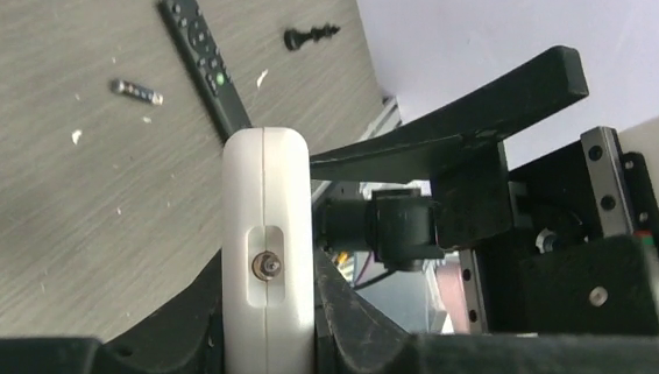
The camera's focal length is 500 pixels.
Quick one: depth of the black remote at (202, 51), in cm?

Depth: 42.7 centimetres.

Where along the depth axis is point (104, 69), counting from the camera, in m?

Depth: 0.355 metres.

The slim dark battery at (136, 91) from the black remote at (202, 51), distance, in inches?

~3.1 inches

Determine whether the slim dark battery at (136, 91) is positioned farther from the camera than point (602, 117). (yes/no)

no

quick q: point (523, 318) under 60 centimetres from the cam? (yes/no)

yes

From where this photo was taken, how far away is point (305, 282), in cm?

Depth: 9.0 centimetres.

